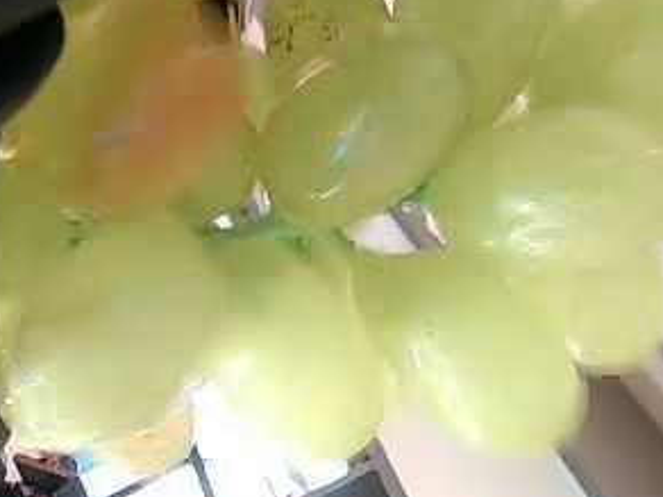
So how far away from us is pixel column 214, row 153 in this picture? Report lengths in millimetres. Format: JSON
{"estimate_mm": 79}
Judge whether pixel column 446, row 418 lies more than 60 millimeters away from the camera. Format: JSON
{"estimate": true}
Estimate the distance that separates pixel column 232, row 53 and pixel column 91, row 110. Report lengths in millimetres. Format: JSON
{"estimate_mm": 16}
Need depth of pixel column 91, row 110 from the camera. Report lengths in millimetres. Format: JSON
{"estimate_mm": 72}
